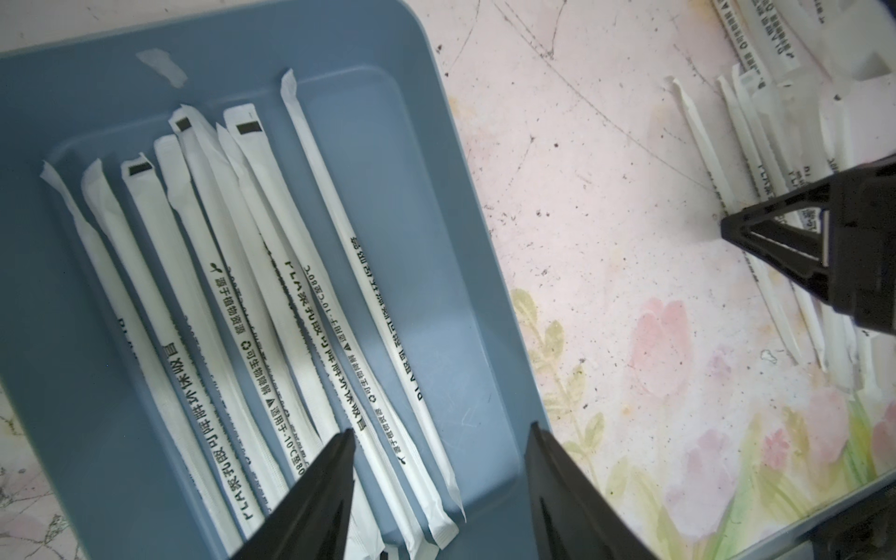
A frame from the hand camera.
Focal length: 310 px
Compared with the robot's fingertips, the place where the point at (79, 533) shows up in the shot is lower.
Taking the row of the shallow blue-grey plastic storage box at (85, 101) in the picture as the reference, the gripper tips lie below it.
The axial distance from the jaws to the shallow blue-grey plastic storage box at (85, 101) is 0.081 m.
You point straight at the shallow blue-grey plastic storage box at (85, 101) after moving 0.146 m left and 0.089 m up.
